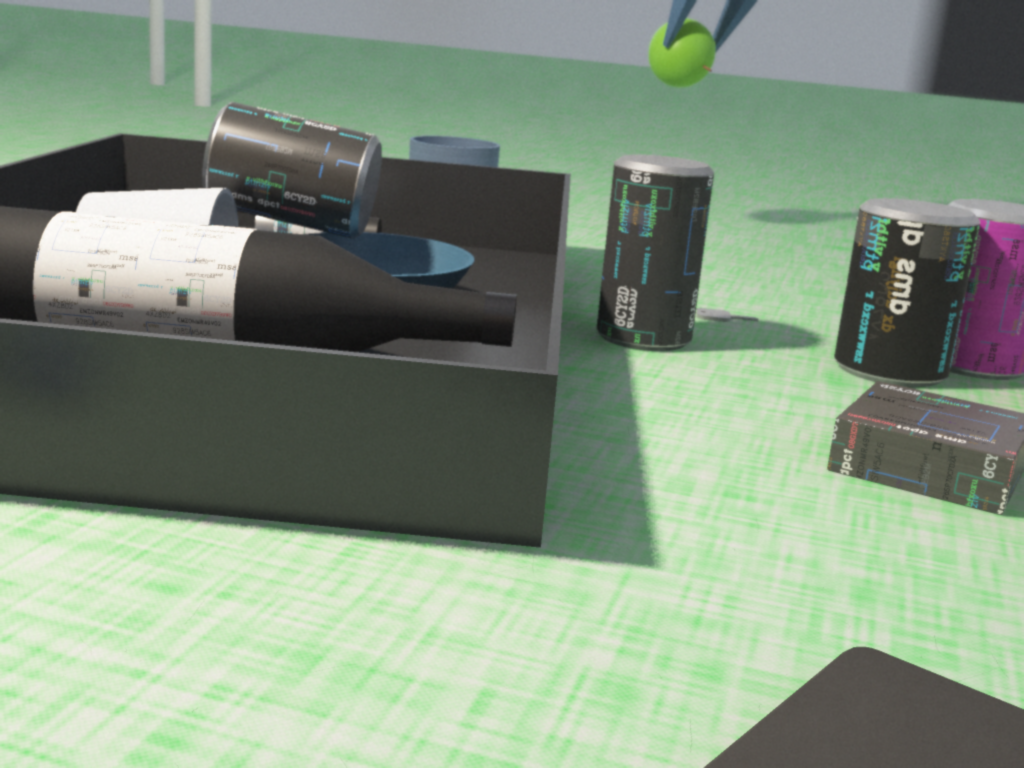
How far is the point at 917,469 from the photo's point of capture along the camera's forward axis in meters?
0.582

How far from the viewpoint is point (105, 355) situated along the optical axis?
0.478m

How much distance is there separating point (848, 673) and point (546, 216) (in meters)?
0.704

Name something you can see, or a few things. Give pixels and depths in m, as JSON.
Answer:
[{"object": "box", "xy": [931, 446], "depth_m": 0.576}, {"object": "bottle", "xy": [225, 285], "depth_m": 0.645}]

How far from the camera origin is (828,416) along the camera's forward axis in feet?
2.268

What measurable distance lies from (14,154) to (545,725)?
1214mm

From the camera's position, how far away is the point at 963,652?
43.8 centimetres

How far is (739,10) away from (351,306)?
662 mm

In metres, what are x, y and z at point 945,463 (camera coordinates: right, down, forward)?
(0.209, 0.038, 0.575)

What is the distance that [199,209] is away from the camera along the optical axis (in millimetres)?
770

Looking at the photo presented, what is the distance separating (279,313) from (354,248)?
25.5 centimetres

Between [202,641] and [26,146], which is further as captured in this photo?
[26,146]

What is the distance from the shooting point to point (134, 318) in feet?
2.137

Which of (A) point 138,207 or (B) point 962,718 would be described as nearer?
(B) point 962,718

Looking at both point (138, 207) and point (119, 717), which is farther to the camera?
point (138, 207)

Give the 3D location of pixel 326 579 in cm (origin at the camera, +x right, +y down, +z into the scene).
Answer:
(-7.0, 7.4, 45.1)

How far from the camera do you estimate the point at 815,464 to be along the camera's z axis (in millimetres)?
613

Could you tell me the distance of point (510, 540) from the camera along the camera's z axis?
492 mm
